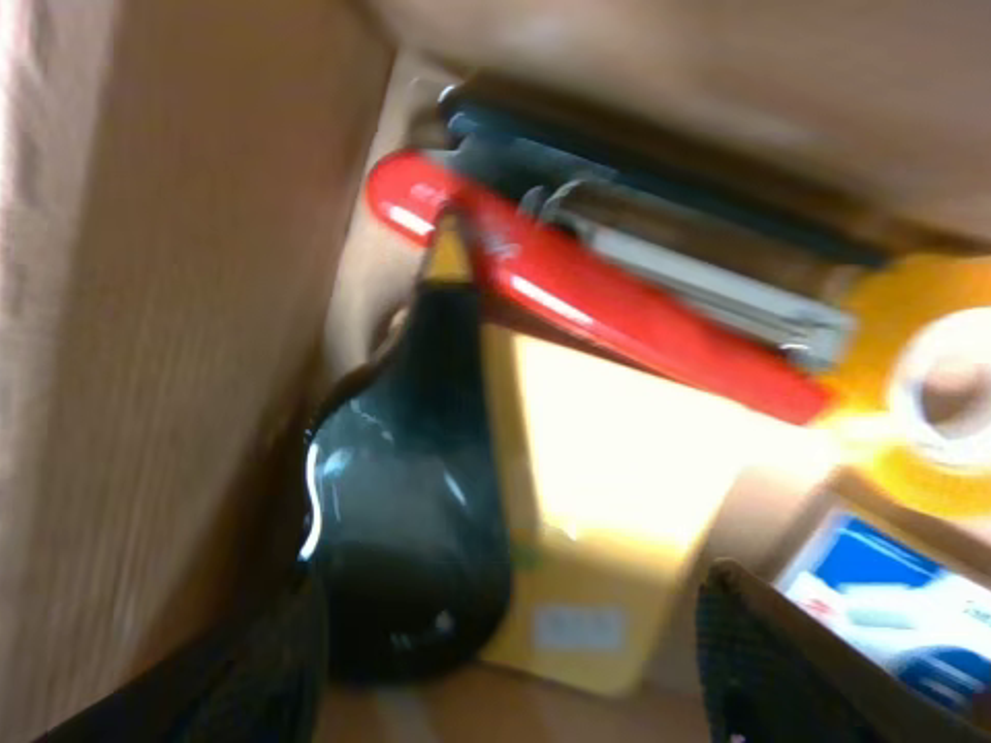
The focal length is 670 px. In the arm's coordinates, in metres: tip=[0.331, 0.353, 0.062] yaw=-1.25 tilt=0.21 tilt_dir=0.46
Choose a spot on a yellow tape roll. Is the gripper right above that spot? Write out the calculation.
Yellow tape roll: pixel (971, 467)
Going straight down, the gripper lands at: (509, 507)
Error right in the image ~ 0.100 m
Error up in the image ~ 0.004 m
Image right, in the arm's axes = (cos(yaw), sin(yaw)) = (cos(-1.25), sin(-1.25)) = (0.315, -0.949)
Image up, in the arm's axes = (-sin(yaw), cos(yaw)) = (0.949, 0.315)
Move = error right * image right + error up * image up = 0.100 * (0.315, -0.949) + 0.004 * (0.949, 0.315) = (0.035, -0.094) m
Goal = tip + move = (0.331, 0.353) + (0.035, -0.094) = (0.366, 0.259) m
Length of the move = sqrt(0.035**2 + (-0.094)**2) = 0.100 m
Lined up (within 0.02 m)? 0.100 >= 0.02, so no
